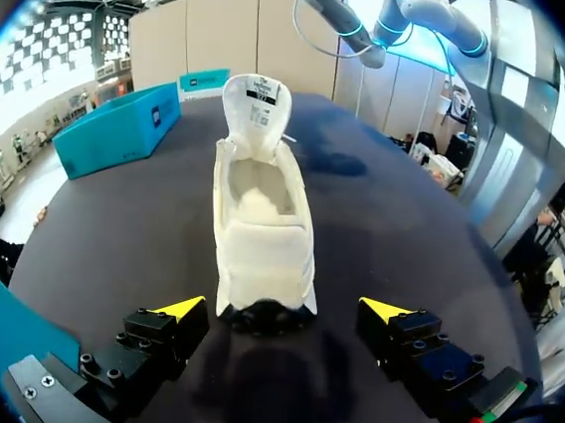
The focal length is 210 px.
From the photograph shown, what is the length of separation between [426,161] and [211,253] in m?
2.67

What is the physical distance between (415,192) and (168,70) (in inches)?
102.94

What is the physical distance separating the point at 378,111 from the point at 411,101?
0.52 meters

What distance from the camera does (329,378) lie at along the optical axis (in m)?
0.13

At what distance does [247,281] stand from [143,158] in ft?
1.48

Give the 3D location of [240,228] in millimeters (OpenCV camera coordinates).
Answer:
(-22, 9, 107)

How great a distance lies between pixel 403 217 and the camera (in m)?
0.28

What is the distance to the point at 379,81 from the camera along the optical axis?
1914mm

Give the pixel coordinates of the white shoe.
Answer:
[264,227]

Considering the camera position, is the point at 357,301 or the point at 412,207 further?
the point at 412,207

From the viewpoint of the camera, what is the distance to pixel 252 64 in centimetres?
176.7

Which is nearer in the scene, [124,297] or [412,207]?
[124,297]

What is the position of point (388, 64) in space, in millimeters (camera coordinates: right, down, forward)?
(1200, -1712, 1741)

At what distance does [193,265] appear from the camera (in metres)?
0.21

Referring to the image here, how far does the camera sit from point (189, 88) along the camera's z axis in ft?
4.62

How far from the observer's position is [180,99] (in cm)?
144.4

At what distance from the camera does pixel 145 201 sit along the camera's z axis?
29.1cm

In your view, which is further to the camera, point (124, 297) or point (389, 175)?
point (389, 175)
